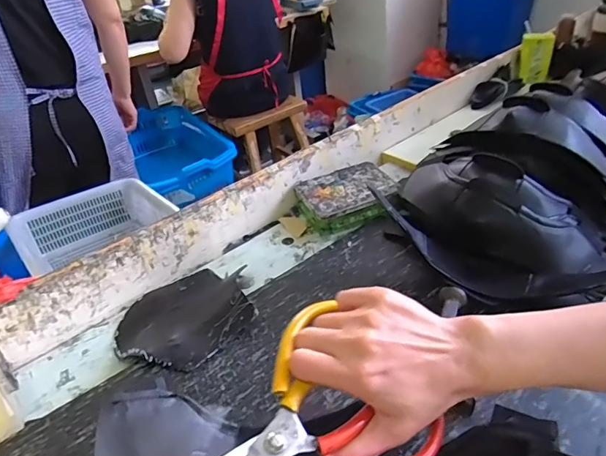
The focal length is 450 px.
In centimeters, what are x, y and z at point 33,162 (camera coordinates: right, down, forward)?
(-67.3, -16.3, 114.5)

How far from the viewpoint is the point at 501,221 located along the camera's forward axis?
563 millimetres

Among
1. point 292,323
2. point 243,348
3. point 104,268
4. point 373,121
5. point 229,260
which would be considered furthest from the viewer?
point 373,121

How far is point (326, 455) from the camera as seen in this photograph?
0.271 m

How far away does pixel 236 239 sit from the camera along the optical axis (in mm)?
724

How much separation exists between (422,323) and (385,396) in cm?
5.4

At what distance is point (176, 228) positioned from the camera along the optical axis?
2.096 feet

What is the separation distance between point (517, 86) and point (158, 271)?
37.08 inches

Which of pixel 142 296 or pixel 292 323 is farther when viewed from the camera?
pixel 142 296

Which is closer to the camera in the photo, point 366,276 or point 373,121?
point 366,276

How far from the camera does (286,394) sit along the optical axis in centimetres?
28.6

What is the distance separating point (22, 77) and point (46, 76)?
0.167 feet

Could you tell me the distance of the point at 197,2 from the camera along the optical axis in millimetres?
1580

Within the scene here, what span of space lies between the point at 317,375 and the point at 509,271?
14.91 inches

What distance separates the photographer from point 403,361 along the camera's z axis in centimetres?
28.2

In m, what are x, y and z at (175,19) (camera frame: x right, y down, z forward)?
(-0.450, -0.735, 1.597)

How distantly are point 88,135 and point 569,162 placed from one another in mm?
1129

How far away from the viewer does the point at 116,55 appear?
51.50 inches

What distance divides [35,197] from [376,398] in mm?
1202

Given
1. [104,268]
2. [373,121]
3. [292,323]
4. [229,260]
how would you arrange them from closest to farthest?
[292,323] → [104,268] → [229,260] → [373,121]

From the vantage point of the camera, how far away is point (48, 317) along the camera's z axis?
56.4 cm

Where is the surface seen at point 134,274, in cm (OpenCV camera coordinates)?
(-23.0, 6.4, 62.2)

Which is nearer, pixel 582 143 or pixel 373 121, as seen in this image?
pixel 582 143
